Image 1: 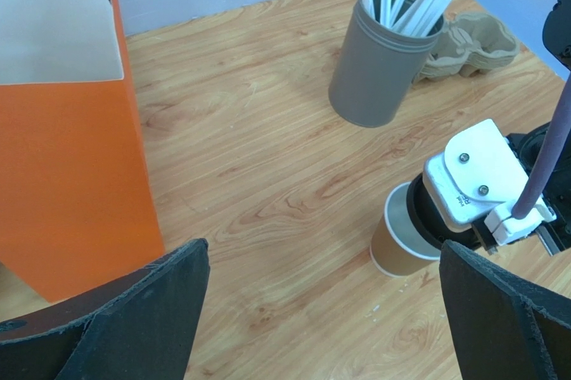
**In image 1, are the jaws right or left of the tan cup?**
left

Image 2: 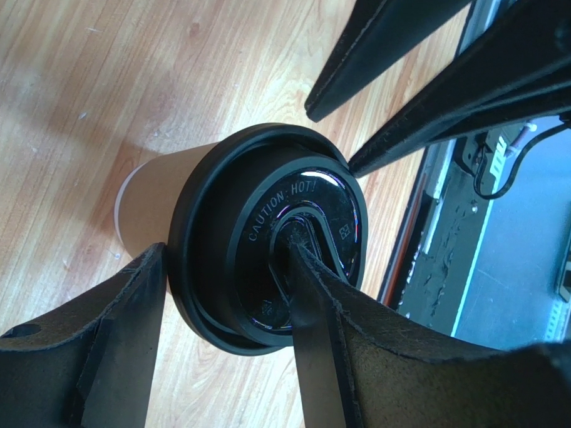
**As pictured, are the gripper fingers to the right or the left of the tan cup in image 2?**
right

